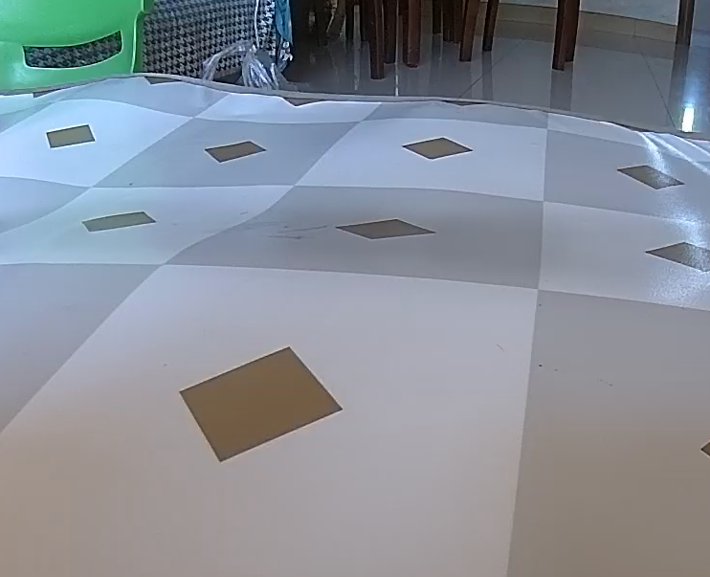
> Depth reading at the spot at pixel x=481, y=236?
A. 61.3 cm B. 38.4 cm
B. 38.4 cm
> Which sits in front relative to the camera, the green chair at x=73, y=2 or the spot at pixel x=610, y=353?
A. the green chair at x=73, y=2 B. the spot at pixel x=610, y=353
B. the spot at pixel x=610, y=353
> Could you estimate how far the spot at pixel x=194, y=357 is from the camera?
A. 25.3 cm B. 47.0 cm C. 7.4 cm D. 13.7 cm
A. 25.3 cm
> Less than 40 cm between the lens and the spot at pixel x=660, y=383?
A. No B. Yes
B. Yes
